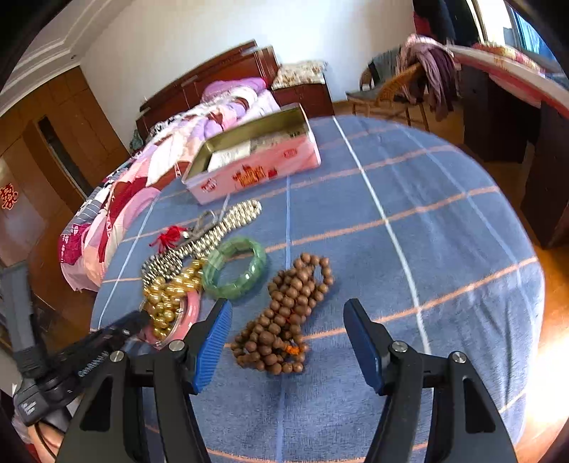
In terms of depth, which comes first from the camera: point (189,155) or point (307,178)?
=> Point (307,178).
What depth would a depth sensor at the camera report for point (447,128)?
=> Roughly 1210 millimetres.
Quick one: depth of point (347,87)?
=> Roughly 1812 millimetres.
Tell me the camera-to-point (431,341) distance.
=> Roughly 102 millimetres.
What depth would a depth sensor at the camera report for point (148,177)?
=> Roughly 775 millimetres.
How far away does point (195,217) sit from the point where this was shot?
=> Roughly 296 millimetres.
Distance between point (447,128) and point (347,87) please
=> Roughly 1143 millimetres.
